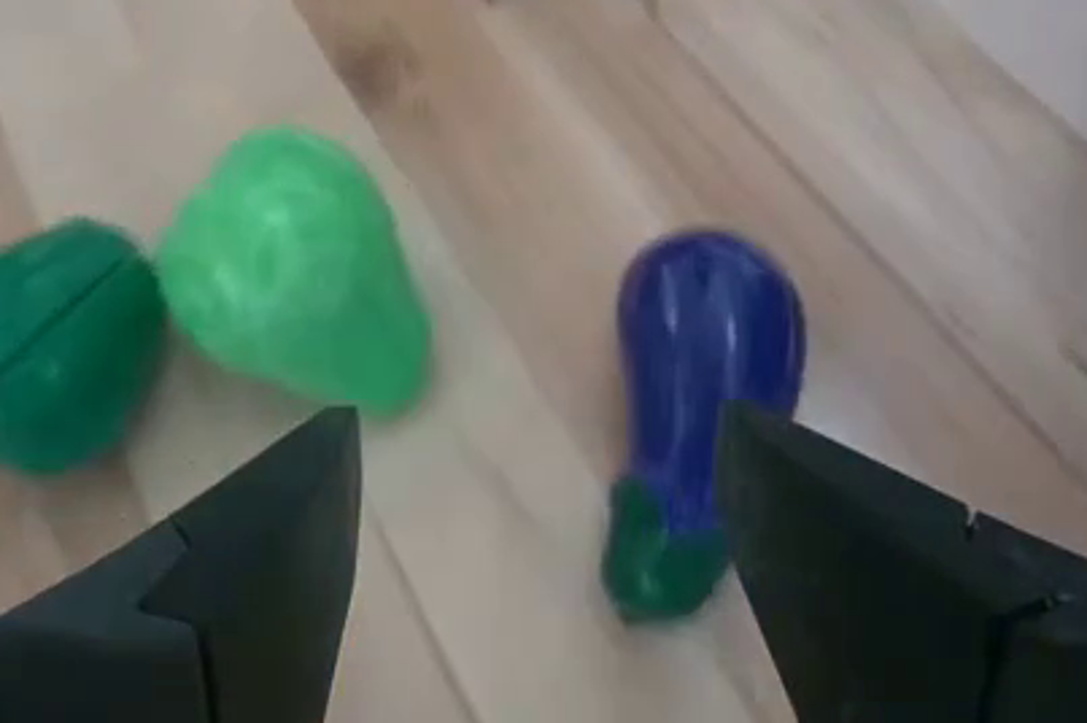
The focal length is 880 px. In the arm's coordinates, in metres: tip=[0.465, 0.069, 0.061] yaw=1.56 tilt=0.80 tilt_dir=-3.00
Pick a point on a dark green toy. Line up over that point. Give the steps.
Dark green toy: pixel (25, 343)
Where the gripper would land: (568, 531)
Gap right in the picture ~ -0.101 m
Gap up in the picture ~ 0.032 m
Picture right, in the arm's axes = (cos(yaw), sin(yaw)) = (cos(1.56), sin(1.56)) = (0.011, 1.000)
Picture up, in the arm's axes = (-sin(yaw), cos(yaw)) = (-1.000, 0.011)
Move = gap right * picture right + gap up * picture up = -0.101 * (0.011, 1.000) + 0.032 * (-1.000, 0.011) = (-0.033, -0.101) m
New position = tip + move = (0.465, 0.069) + (-0.033, -0.101) = (0.432, -0.032) m
Length of the move = sqrt((-0.033)**2 + (-0.101)**2) = 0.106 m
Lined up before moving (within 0.02 m)? 0.106 >= 0.02, so no
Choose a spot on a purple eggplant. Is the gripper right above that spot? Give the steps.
Purple eggplant: pixel (702, 373)
Where the gripper would land: (568, 531)
Gap right in the picture ~ 0.026 m
Gap up in the picture ~ 0.022 m
Picture right, in the arm's axes = (cos(yaw), sin(yaw)) = (cos(1.56), sin(1.56)) = (0.011, 1.000)
Picture up, in the arm's axes = (-sin(yaw), cos(yaw)) = (-1.000, 0.011)
Move = gap right * picture right + gap up * picture up = 0.026 * (0.011, 1.000) + 0.022 * (-1.000, 0.011) = (-0.022, 0.026) m
New position = tip + move = (0.465, 0.069) + (-0.022, 0.026) = (0.443, 0.095) m
Length of the move = sqrt((-0.022)**2 + 0.026**2) = 0.034 m
Lined up (within 0.02 m)? 0.034 >= 0.02, so no
